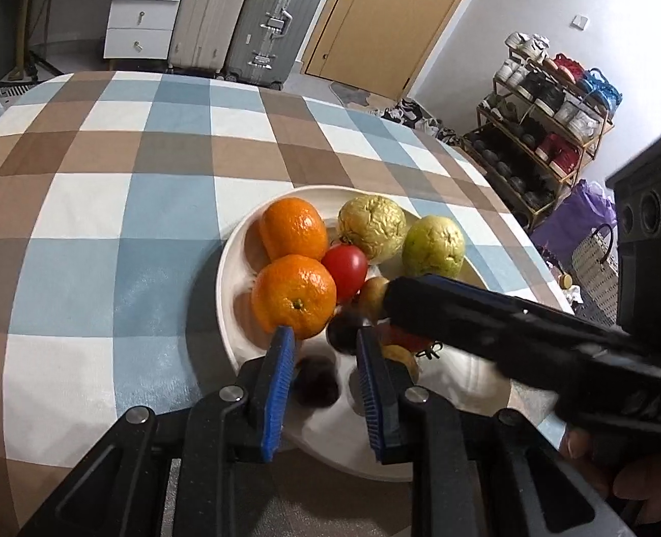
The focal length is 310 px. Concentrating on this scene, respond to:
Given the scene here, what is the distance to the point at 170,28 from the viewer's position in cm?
106.3

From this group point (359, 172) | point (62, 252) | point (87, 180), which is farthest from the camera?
point (359, 172)

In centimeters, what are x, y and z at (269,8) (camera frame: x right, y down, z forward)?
(-30.1, -129.4, 114.5)

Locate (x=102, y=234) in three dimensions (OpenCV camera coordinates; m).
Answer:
(-0.154, -0.021, 0.169)

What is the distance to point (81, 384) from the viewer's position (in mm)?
115

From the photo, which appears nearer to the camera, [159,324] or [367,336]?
[367,336]

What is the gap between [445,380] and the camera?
203 mm

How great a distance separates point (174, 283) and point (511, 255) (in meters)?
0.41

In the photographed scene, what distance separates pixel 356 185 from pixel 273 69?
1554mm

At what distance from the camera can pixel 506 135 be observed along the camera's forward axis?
167.7cm

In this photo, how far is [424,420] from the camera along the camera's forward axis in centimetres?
6.9

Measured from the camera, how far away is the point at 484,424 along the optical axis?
0.232 ft

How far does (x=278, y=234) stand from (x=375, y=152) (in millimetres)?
276

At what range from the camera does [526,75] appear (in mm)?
1269

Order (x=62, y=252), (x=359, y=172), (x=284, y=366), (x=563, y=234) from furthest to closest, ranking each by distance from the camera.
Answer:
1. (x=563, y=234)
2. (x=359, y=172)
3. (x=62, y=252)
4. (x=284, y=366)

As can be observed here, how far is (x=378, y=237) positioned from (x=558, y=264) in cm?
101.3

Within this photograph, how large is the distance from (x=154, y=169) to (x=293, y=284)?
170 millimetres

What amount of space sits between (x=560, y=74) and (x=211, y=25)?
185.3cm

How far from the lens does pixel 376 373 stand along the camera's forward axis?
0.297ft

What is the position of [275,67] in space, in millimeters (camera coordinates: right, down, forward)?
(-302, -1106, 1452)

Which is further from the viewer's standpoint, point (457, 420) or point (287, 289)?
point (287, 289)

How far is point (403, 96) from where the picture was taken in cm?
261.7

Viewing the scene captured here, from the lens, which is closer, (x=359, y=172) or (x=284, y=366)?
(x=284, y=366)
